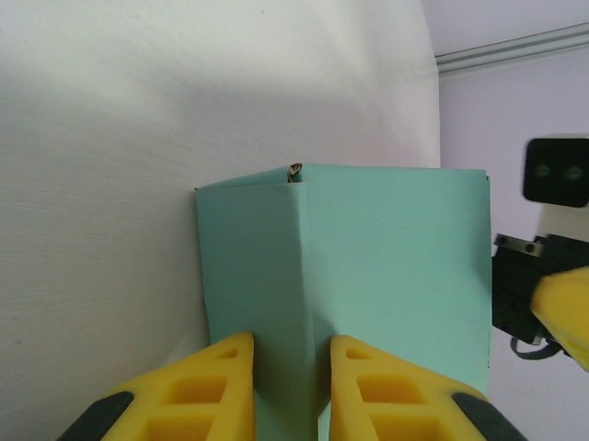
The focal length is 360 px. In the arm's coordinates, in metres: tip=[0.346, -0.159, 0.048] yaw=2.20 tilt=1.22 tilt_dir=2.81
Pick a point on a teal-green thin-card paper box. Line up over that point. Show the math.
Teal-green thin-card paper box: at (373, 254)
Where the gripper would land: (209, 343)
Error right in the picture ≈ 0.026 m
Error up in the picture ≈ 0.026 m
Picture right, in the arm's axes = (cos(yaw), sin(yaw)) = (cos(2.20), sin(2.20)) = (-0.589, 0.808)
Picture up, in the arm's axes = (-sin(yaw), cos(yaw)) = (-0.808, -0.589)
Move = error right × picture right + error up × picture up = 0.026 × (-0.589, 0.808) + 0.026 × (-0.808, -0.589) = (-0.036, 0.006) m
Goal = tip + move = (0.346, -0.159) + (-0.036, 0.006) = (0.310, -0.153) m
Distance to move = √((-0.036)² + 0.006²) = 0.036 m
Lined up to begin with (within 0.02 m)? 0.036 ≥ 0.02, so no
